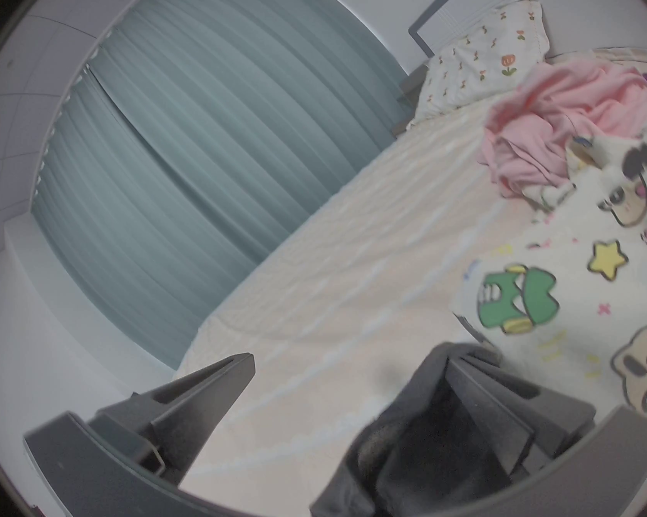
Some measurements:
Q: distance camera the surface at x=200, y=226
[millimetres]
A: 1230 millimetres
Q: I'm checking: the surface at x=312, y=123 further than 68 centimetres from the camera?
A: yes
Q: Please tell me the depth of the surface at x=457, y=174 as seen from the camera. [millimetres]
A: 269 millimetres
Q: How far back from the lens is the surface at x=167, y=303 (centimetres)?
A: 145.8 centimetres
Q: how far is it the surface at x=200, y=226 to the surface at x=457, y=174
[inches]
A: 56.0 inches
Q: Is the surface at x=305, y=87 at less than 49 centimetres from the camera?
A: no
